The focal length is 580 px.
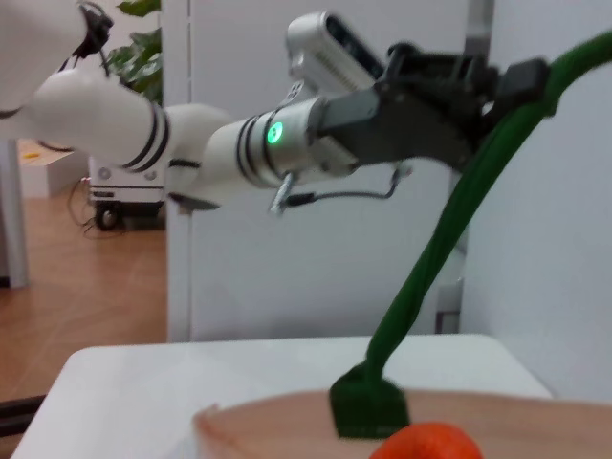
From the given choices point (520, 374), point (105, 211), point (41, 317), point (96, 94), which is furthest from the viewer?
point (105, 211)

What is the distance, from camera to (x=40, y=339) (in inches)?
94.88

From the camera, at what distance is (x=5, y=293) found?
112.93 inches

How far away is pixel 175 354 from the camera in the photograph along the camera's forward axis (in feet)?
2.475

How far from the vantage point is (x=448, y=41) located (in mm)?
828

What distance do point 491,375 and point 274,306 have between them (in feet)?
1.051

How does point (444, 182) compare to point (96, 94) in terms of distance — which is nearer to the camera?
point (96, 94)

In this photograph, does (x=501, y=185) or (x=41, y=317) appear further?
(x=41, y=317)

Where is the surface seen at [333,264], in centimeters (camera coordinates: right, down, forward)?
(3.2, 5.1, 88.1)

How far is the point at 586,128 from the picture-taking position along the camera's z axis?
643 millimetres

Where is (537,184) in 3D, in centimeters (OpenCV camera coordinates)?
(28.5, -5.9, 73.8)

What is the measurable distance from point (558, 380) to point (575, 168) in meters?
0.250

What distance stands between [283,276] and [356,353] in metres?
0.166

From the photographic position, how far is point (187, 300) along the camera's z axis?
82.9cm

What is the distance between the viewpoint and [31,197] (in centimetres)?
473.2

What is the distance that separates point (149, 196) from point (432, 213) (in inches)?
128.47

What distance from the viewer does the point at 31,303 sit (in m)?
2.763
